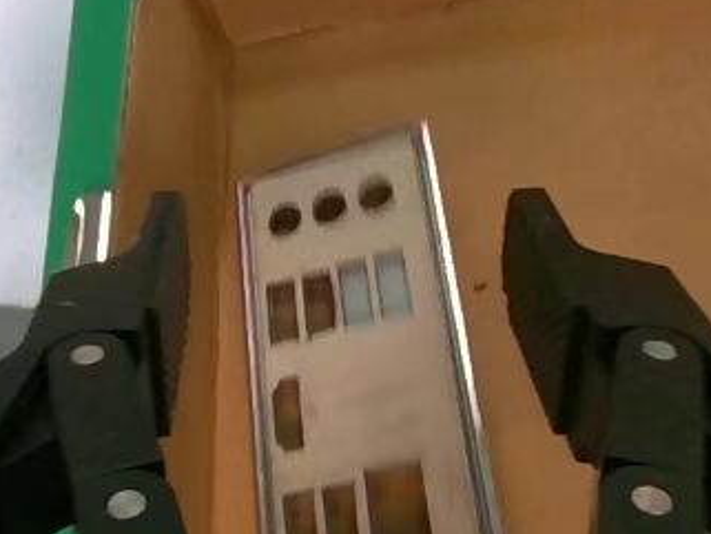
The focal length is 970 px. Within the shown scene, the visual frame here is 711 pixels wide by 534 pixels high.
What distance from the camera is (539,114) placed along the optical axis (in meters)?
0.221

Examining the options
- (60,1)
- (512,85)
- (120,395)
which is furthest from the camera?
(60,1)

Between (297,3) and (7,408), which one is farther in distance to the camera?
(297,3)

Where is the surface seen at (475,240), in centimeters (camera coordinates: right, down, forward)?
(2.6, -0.6, 21.4)

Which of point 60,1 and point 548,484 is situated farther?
point 60,1

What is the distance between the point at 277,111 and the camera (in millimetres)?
236

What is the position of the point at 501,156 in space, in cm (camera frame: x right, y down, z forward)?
(3.3, -2.5, 21.9)

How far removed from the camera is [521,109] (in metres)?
0.222

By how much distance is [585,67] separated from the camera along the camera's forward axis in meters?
0.222

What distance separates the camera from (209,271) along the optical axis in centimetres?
21.8

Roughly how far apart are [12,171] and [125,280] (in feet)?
0.941

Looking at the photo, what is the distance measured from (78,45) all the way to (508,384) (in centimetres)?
14.7

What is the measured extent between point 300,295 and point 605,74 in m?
0.086

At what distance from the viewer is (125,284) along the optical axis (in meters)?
0.134

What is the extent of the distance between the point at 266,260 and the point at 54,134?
22.4 cm

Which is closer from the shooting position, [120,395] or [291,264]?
[120,395]

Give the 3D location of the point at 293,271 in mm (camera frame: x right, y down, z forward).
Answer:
(-14, 1, 209)

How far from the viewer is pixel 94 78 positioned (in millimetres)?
253

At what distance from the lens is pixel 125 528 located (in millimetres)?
92

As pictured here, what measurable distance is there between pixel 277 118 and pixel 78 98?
0.058 metres

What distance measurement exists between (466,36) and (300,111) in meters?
0.044

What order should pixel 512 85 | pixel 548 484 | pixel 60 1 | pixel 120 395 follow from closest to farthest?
pixel 120 395
pixel 548 484
pixel 512 85
pixel 60 1

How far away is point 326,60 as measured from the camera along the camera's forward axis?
23.7cm
